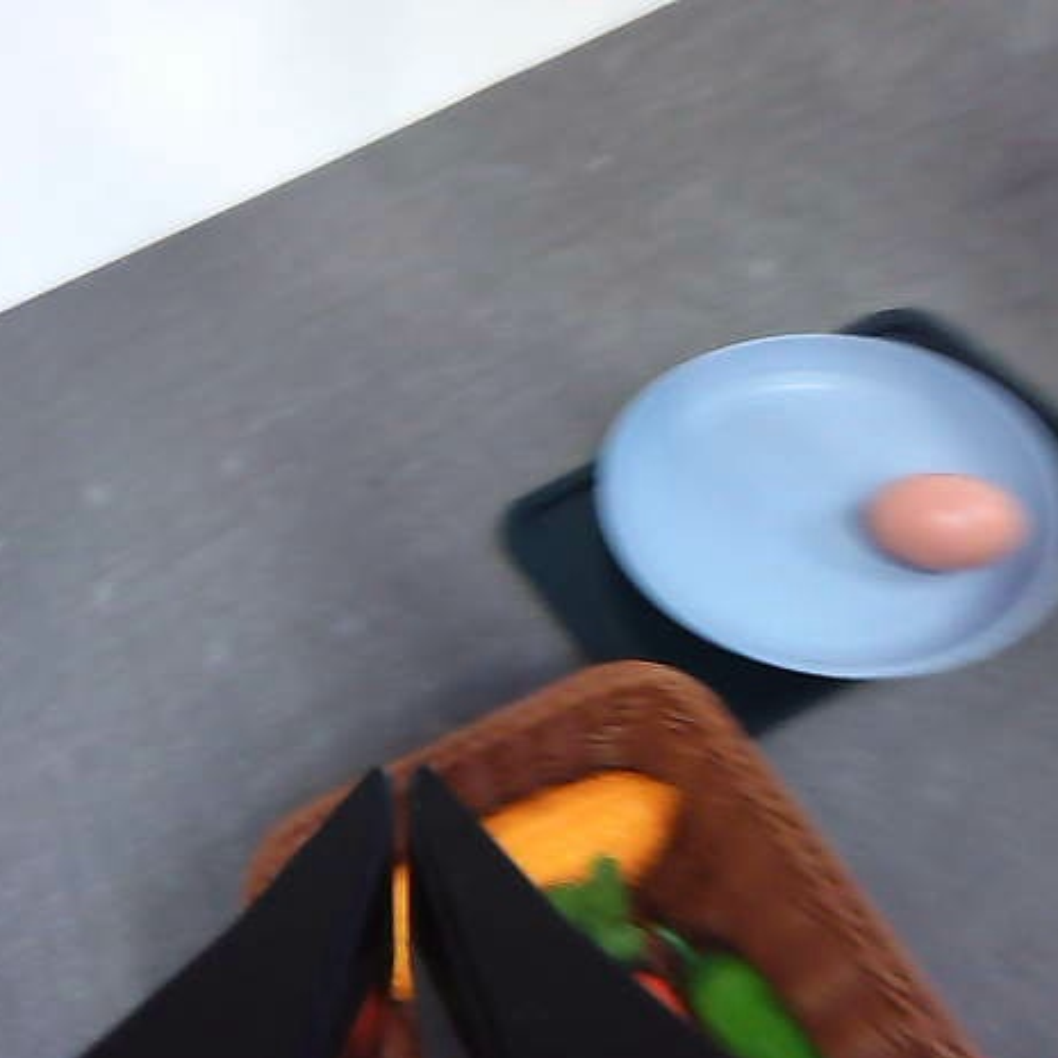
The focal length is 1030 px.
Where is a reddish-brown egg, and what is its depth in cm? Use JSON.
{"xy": [945, 522], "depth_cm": 46.5}
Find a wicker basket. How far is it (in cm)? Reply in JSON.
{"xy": [726, 786], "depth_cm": 39.5}
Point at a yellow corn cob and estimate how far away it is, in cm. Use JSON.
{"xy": [579, 824], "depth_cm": 39.5}
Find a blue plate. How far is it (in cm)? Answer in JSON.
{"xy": [749, 490], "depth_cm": 53.5}
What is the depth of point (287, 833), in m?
0.404
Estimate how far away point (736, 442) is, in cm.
55.3
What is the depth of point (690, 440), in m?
0.556
